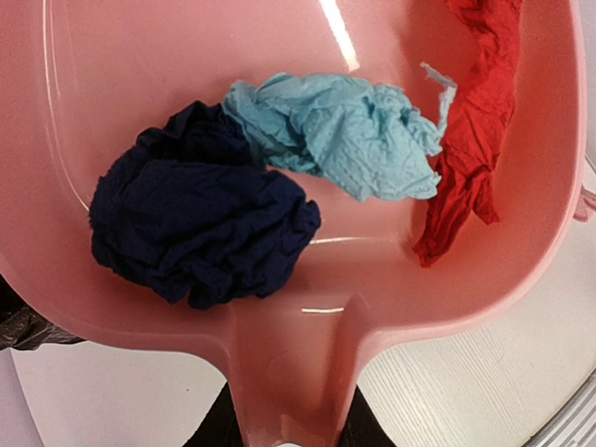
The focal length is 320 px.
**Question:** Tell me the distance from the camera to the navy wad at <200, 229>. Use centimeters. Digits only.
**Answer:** 5.2

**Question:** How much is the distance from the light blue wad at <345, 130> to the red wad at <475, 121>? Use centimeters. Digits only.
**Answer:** 3.2

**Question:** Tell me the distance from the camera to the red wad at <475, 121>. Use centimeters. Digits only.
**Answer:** 6.1

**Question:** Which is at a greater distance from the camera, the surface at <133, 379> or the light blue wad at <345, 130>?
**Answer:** surface at <133, 379>

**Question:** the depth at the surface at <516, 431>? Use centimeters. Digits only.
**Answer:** 29.2

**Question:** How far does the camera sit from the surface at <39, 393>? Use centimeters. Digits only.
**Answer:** 36.8

